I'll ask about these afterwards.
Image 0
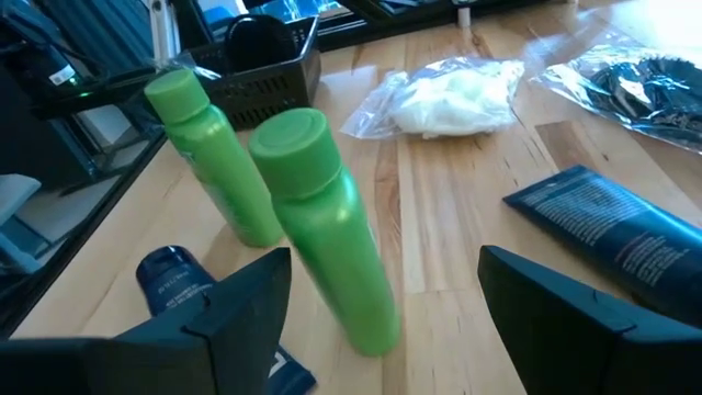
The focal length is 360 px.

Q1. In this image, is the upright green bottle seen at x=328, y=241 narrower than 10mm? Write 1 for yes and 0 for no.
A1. 0

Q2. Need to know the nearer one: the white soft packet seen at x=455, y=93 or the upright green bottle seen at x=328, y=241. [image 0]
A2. upright green bottle

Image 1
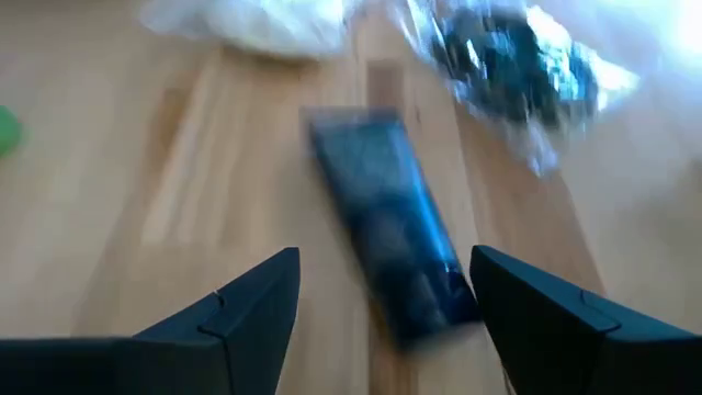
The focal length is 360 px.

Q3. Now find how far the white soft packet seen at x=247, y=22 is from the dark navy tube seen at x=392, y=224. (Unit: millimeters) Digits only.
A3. 132

